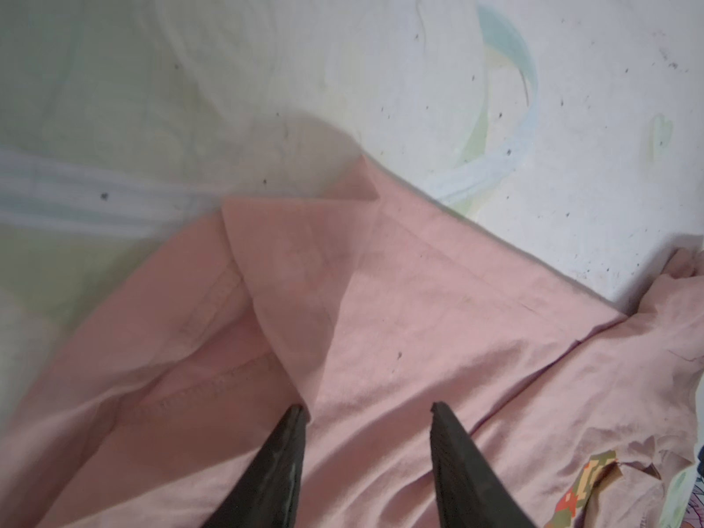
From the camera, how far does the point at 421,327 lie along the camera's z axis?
15.2 centimetres

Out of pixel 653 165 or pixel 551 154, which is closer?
pixel 551 154

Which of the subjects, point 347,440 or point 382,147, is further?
point 347,440

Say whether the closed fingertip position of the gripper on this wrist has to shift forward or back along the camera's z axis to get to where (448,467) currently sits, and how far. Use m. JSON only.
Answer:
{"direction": "back", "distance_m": 0.018}

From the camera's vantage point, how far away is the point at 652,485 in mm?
340

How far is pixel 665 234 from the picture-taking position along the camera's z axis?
25.7 centimetres

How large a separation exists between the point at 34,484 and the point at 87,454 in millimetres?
13

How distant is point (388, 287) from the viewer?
13.9cm

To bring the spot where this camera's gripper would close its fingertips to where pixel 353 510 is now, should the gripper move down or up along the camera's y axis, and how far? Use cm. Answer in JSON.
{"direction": "down", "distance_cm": 7.2}

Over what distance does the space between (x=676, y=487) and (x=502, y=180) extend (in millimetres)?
637

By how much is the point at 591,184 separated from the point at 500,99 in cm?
10.5

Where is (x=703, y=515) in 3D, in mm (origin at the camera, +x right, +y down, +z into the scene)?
(690, 459, 557)

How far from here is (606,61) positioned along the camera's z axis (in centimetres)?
17.6

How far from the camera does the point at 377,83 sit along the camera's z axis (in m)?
0.119

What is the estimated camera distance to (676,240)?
0.272 meters

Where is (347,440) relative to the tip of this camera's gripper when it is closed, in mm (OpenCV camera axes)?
(-7, 34, 54)

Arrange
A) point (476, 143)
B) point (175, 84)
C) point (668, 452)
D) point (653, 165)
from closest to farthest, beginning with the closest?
point (175, 84), point (476, 143), point (653, 165), point (668, 452)

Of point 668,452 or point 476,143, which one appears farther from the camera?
point 668,452

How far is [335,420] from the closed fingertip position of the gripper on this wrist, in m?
0.054

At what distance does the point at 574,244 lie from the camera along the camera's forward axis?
0.200 metres

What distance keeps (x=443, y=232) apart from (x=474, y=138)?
0.157 feet

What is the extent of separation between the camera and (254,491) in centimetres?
6.5

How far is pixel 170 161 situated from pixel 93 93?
24mm

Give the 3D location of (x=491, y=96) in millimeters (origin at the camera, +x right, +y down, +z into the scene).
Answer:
(71, -80, 144)

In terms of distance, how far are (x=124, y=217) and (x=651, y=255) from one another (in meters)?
0.380

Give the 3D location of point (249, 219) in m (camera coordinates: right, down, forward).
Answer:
(-0.037, -0.015, 0.108)

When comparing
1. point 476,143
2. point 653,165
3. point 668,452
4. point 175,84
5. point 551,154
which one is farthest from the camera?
point 668,452
